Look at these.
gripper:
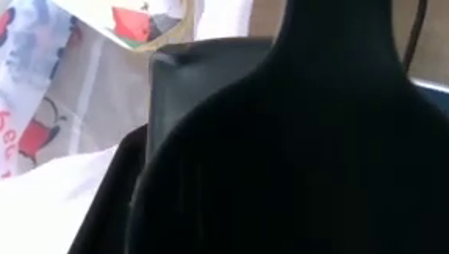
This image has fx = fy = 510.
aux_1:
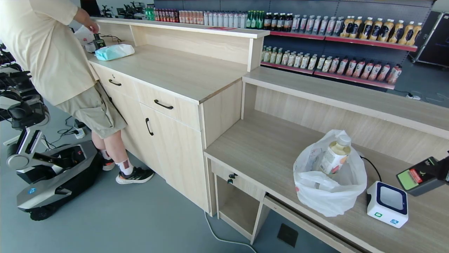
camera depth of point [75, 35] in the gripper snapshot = 16.3 inches.
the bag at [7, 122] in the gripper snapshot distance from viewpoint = 15.0 inches.
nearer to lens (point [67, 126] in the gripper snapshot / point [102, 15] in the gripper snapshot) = Point [102, 15] in the gripper snapshot.
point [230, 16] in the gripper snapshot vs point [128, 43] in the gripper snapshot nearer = Point [230, 16] in the gripper snapshot.
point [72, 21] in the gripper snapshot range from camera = 16.2 inches.
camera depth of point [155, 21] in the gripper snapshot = 13.7 inches.
